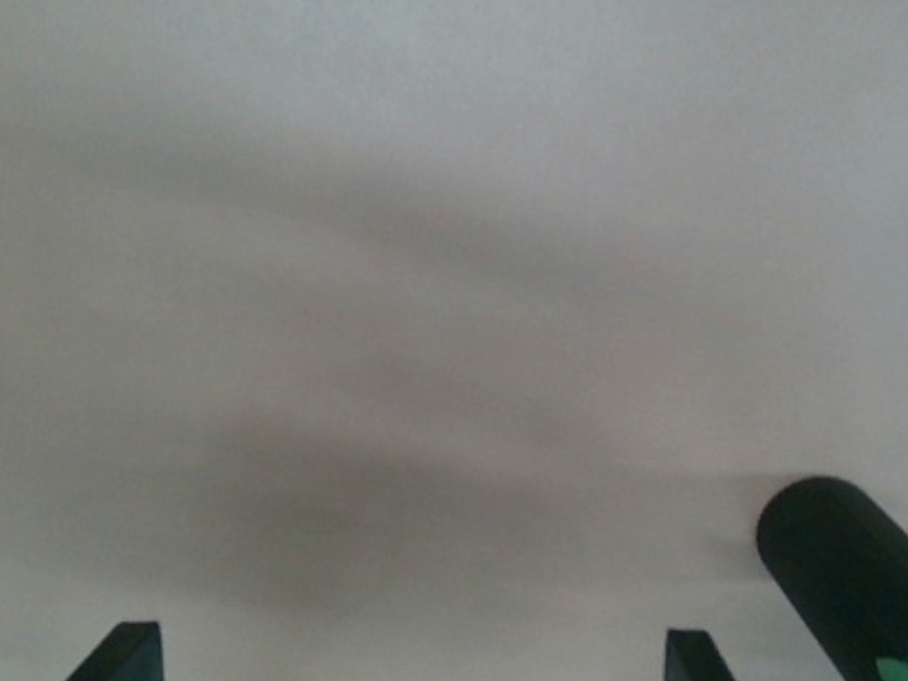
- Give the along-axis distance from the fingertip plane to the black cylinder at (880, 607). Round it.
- 33 cm.
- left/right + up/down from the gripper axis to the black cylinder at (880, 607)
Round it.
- Right 26 cm / down 14 cm.
